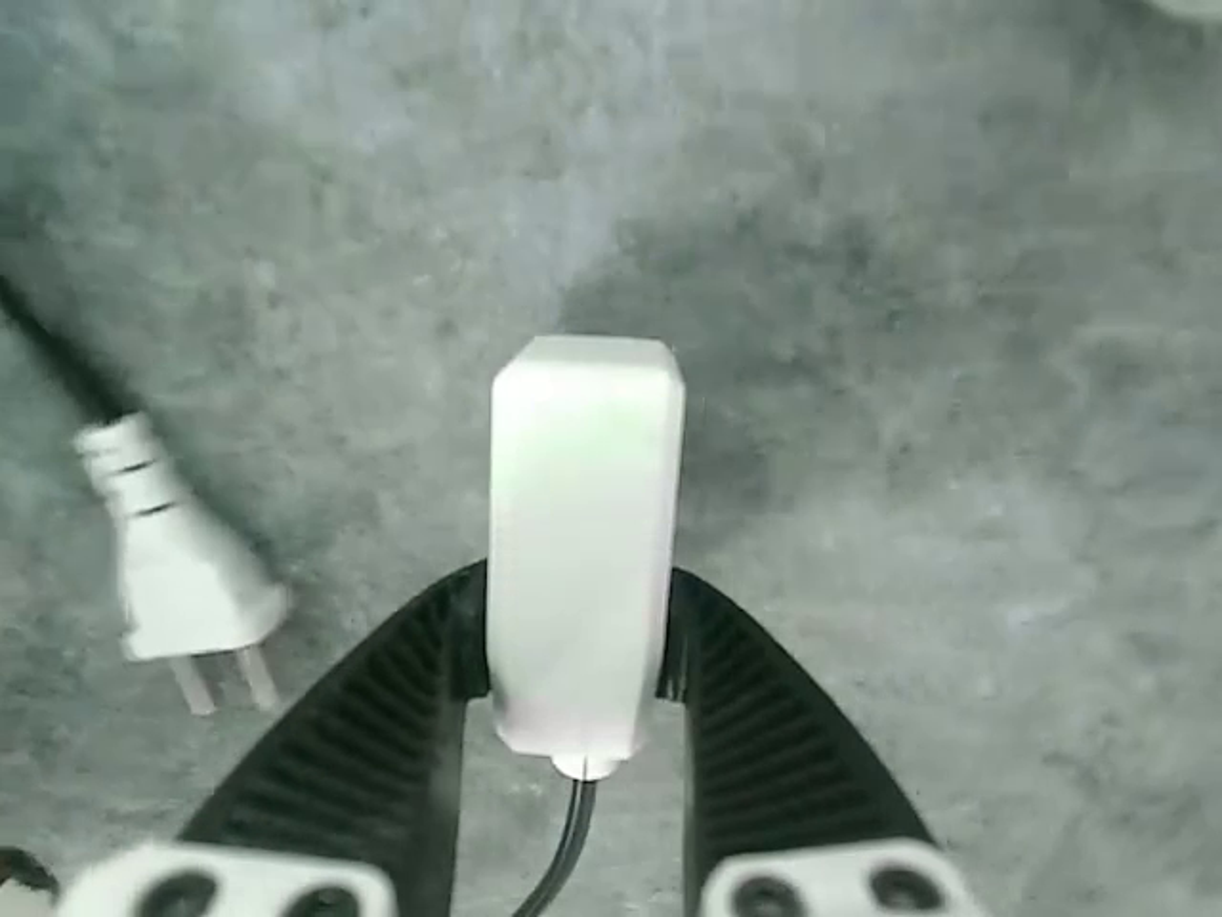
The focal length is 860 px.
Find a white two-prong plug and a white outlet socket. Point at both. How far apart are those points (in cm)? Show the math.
White two-prong plug: at (182, 575), depth ≈ 14.9 cm
White outlet socket: at (583, 518), depth ≈ 10.7 cm
Difference across the image ≈ 7.1 cm
Depth difference = 14.9 - 10.7 = 4.2 cm
Total distance = √(difference across the image² + depth difference²) = √(7.1² + 4.2²) = 8.2 cm
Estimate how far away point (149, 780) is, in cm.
18.1
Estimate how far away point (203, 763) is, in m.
0.179
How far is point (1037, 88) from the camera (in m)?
0.126
